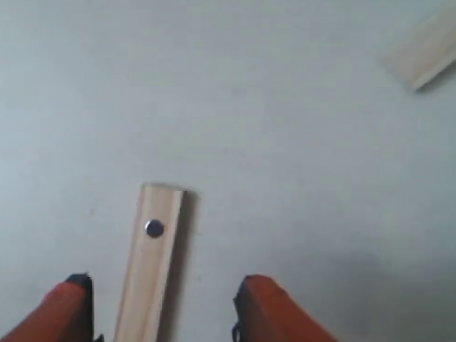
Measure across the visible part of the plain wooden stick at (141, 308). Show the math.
Actual span ~ 1.6 cm
Endpoints: (120, 304), (160, 312)
Apparent span = sqrt((160 - 120)**2 + (312 - 304)**2) = 41 px
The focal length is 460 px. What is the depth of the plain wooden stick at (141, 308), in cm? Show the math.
Depth = focal length * actual span / apparent span = 460 * 1.6 / 41 = 18.0 cm
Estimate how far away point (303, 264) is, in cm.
17.3
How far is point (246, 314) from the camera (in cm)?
11.2
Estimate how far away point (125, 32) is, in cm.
18.5
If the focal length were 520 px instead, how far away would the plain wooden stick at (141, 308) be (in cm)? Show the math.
Depth = focal length * actual span / apparent span = 520 * 1.6 / 41 = 20.3 cm
